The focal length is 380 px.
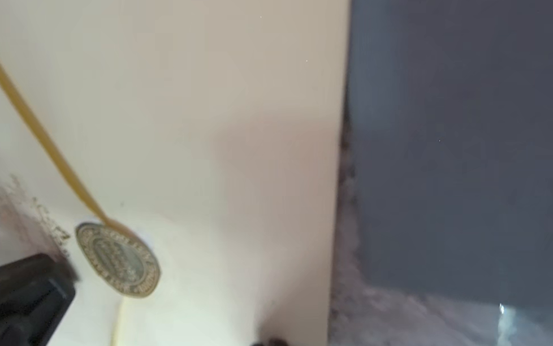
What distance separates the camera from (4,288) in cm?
9.7

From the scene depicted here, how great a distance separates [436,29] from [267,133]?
2.9 cm

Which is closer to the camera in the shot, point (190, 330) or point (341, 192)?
point (341, 192)

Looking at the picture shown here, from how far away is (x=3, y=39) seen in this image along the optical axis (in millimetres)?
72

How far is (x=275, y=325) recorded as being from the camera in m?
0.094

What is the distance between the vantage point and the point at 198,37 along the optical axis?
0.193 ft

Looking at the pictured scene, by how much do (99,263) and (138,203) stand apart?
0.032 metres

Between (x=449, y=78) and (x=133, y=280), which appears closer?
(x=449, y=78)

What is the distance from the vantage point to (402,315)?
0.078m

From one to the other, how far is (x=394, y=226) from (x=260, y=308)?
4.1 cm

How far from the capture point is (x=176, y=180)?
0.256 ft

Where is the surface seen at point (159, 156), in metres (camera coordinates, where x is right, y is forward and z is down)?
(-0.024, 0.076, -0.003)

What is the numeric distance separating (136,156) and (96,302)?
0.064 meters

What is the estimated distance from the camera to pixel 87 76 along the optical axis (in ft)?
0.231

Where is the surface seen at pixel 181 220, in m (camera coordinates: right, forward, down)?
(-0.021, 0.084, 0.010)

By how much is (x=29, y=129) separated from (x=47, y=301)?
4.8cm

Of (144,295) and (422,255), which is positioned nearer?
(422,255)

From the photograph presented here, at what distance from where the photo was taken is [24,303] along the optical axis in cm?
10.2

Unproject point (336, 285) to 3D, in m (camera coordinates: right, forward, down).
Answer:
(0.012, 0.080, 0.021)

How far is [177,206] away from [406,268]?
0.156 ft

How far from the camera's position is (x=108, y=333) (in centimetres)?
12.9

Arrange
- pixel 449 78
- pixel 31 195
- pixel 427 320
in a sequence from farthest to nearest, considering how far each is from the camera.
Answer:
pixel 31 195, pixel 427 320, pixel 449 78

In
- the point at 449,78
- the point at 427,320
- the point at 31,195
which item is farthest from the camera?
the point at 31,195
